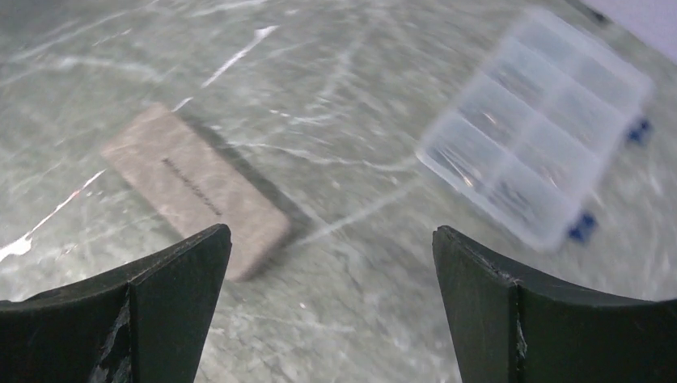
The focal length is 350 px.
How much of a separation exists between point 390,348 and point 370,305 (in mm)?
38

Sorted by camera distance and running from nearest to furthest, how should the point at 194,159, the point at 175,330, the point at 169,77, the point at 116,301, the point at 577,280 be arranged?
the point at 116,301
the point at 175,330
the point at 194,159
the point at 577,280
the point at 169,77

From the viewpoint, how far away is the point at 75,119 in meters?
0.325

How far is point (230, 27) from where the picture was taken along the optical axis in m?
0.359

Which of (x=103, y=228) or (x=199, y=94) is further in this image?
(x=199, y=94)

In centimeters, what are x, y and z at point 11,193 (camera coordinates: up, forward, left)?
(-0.2, 30.5, 28.2)

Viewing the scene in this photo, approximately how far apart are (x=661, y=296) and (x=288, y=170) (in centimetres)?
35.5

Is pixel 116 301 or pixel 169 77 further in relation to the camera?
pixel 169 77

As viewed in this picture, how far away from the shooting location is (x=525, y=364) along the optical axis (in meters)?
0.074

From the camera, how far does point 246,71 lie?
1.138ft

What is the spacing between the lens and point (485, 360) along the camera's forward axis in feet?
0.309

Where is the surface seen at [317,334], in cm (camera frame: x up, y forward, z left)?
(-11.7, 28.7, 1.7)

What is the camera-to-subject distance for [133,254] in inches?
11.66

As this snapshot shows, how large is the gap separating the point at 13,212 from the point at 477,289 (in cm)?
37.5

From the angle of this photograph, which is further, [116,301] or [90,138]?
[90,138]

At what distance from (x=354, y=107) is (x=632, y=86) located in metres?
0.258

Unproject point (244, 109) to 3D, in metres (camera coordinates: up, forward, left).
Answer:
(0.078, 0.336, 0.089)

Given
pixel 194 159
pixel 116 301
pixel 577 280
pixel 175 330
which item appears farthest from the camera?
pixel 577 280

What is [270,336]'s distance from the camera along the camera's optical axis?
0.933 feet

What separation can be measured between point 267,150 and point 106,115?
0.154 meters

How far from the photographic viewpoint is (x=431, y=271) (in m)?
0.304

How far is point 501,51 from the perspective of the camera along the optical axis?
0.319 metres

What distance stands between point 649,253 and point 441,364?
0.224 metres
